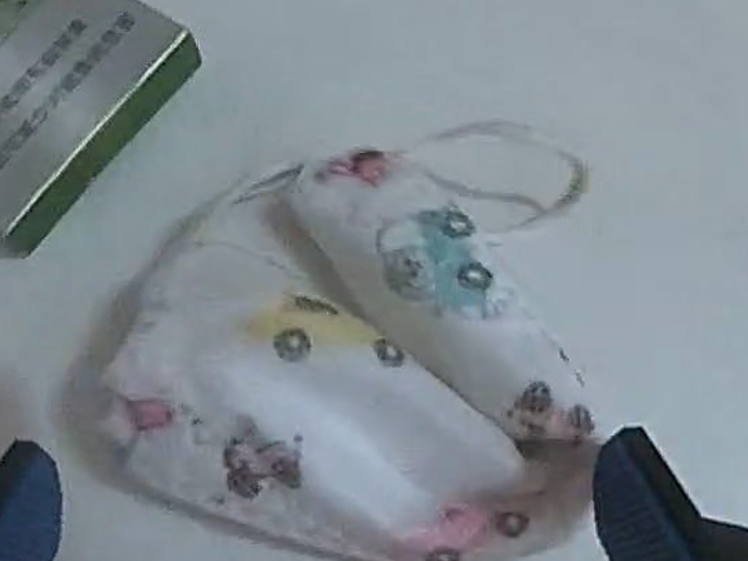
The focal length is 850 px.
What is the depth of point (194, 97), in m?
0.18
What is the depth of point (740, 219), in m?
0.16
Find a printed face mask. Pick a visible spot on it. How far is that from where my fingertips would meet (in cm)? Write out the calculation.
Where the fingertips would meet: pixel (338, 473), depth ≈ 12.9 cm
Printed face mask: pixel (338, 375), depth ≈ 12.4 cm
Forward = object depth - fingertip depth = 12.4 - 12.9 = -0.5 cm
Right of the fingertips ≈ 0.0 cm
Down from the fingertips ≈ -1.6 cm
Distance = √(forward² + right² + down²) = √((-0.5)² + 0.0² + (-1.6)²) = 1.7 cm
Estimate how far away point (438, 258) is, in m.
0.13
